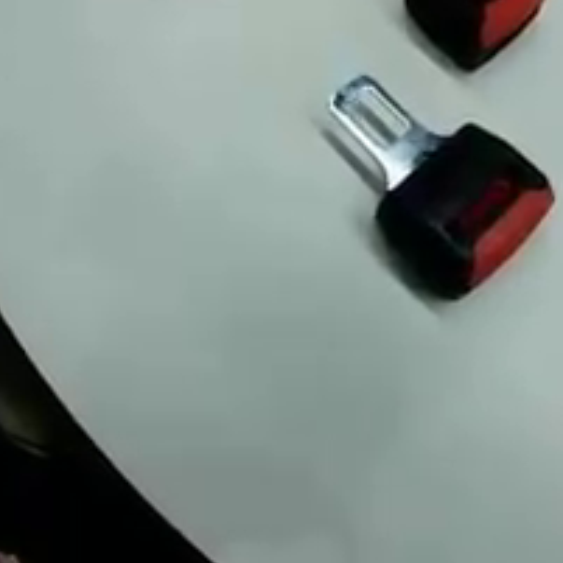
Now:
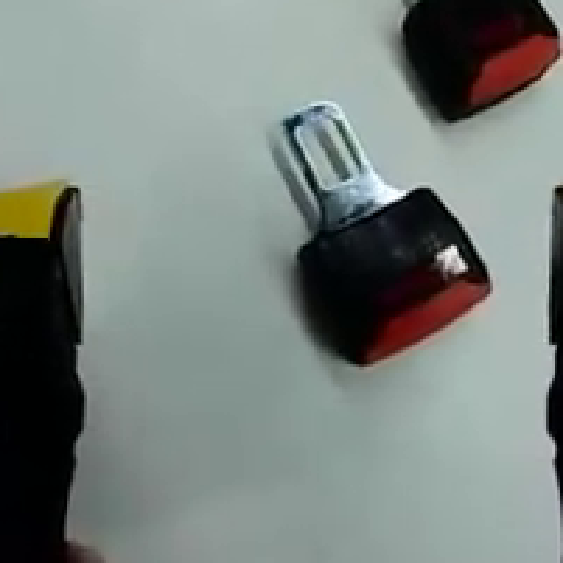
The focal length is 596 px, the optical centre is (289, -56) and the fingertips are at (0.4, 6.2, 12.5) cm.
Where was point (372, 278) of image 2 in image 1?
[446, 217]
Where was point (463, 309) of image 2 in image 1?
[534, 223]
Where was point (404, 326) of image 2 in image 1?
[486, 254]
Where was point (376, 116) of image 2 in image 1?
[403, 81]
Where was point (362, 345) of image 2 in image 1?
[453, 282]
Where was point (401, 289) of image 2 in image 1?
[475, 220]
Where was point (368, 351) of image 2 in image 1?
[460, 286]
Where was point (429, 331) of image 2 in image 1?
[509, 253]
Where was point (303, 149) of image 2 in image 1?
[351, 121]
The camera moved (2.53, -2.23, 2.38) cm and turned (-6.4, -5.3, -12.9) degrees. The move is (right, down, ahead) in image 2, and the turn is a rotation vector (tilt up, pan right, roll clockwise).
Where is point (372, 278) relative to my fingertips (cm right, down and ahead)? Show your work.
Same point in image 1: (446, 217)
Lens distortion: too large to triangulate
Depth ≈ 15.5 cm
Right of the camera ≈ 2.4 cm
Down from the camera ≈ 9.9 cm
Offset = (right, down, depth) − fingertips = (2.4, 9.9, 15.5) − (0.4, 6.2, 12.5) = (2.0, 3.7, 3.0) cm
Between the fingers? no
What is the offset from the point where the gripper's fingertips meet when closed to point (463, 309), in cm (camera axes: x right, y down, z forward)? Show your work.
Same point in image 1: (534, 223)
Lens distortion: too large to triangulate
Depth ≈ 16.0 cm
Right of the camera ≈ 5.6 cm
Down from the camera ≈ 11.8 cm
Offset = (right, down, depth) − fingertips = (5.6, 11.8, 16.0) − (0.4, 6.2, 12.5) = (5.2, 5.6, 3.5) cm
Between the fingers? no
